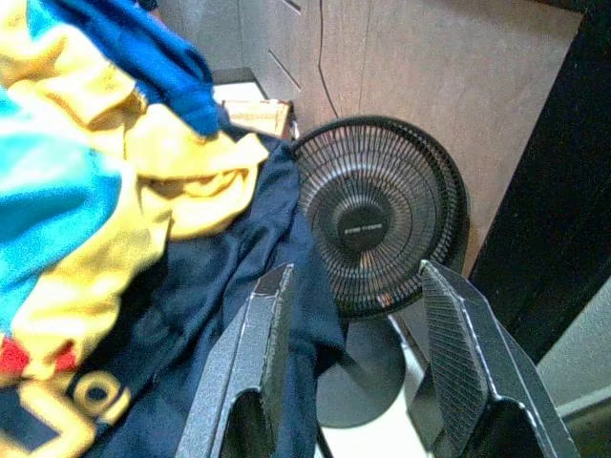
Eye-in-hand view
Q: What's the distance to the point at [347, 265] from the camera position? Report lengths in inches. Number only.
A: 24.9
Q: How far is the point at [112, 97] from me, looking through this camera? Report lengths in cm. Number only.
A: 21.2
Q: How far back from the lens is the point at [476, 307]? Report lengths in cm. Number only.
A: 8.4
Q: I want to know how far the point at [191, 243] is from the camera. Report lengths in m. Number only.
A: 0.213
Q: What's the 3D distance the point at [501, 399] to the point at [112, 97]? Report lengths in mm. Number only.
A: 228
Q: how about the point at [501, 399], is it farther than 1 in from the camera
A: Yes
